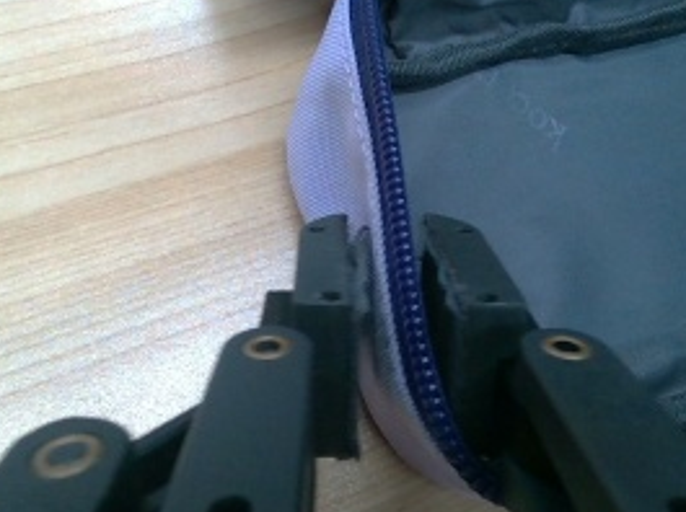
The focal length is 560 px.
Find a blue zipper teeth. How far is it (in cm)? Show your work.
Location: (399, 265)
Opposite edges: (349, 3), (464, 480)
Apparent span = sqrt((464 - 349)^2 + (480 - 3)^2) = 491 px
Real span ≈ 7.6 cm
Distance = focal length * real span / apparent span = 560 * 7.6 / 491 = 8.7 cm
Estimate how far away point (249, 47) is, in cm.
13.9
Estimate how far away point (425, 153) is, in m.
0.13
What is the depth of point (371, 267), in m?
0.09
